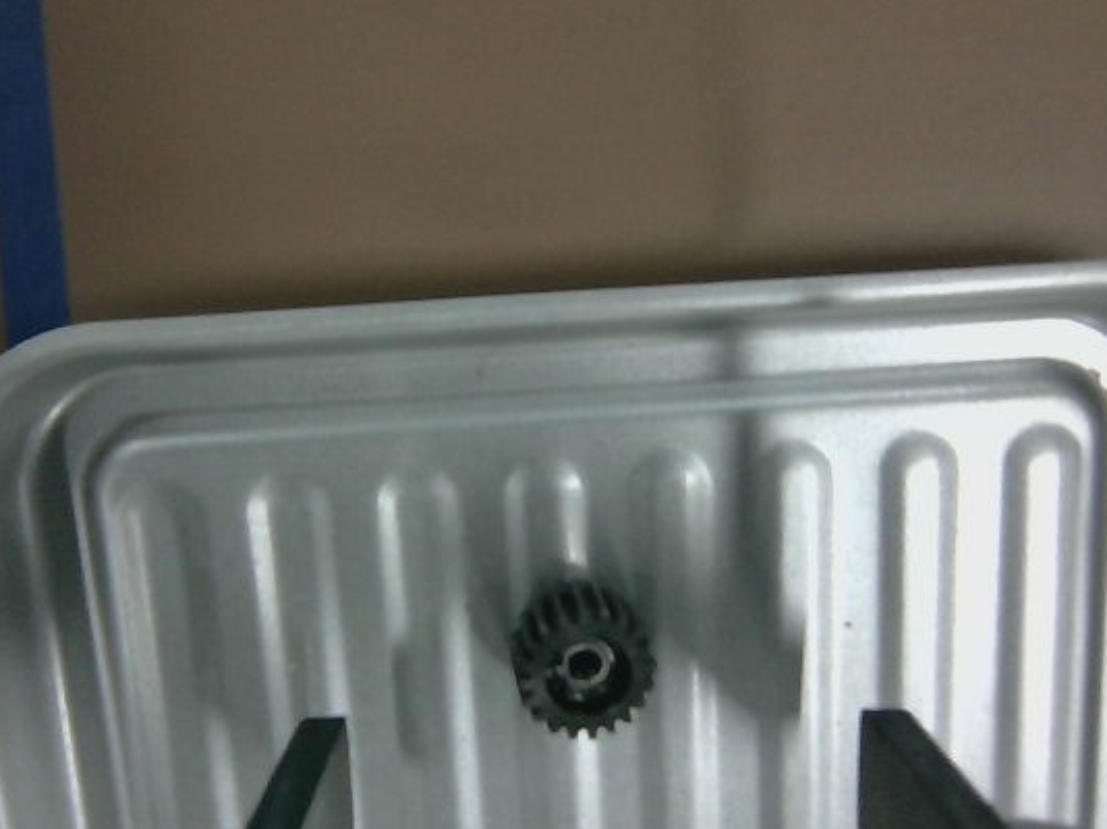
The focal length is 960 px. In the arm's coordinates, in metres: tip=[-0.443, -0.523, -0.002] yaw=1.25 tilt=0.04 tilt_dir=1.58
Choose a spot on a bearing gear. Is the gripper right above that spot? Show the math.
Bearing gear: pixel (581, 666)
Where the gripper would land: (596, 733)
Error right in the image ~ -0.003 m
Error up in the image ~ 0.016 m
Image right, in the arm's axes = (cos(yaw), sin(yaw)) = (cos(1.25), sin(1.25)) = (0.315, 0.949)
Image up, in the arm's axes = (-sin(yaw), cos(yaw)) = (-0.949, 0.315)
Move = error right * image right + error up * image up = -0.003 * (0.315, 0.949) + 0.016 * (-0.949, 0.315) = (-0.016, 0.002) m
Target = tip + move = (-0.443, -0.523) + (-0.016, 0.002) = (-0.459, -0.521) m
Length of the move = sqrt((-0.016)**2 + 0.002**2) = 0.016 m
Lined up (within 0.02 m)? 0.016 < 0.02, so yes
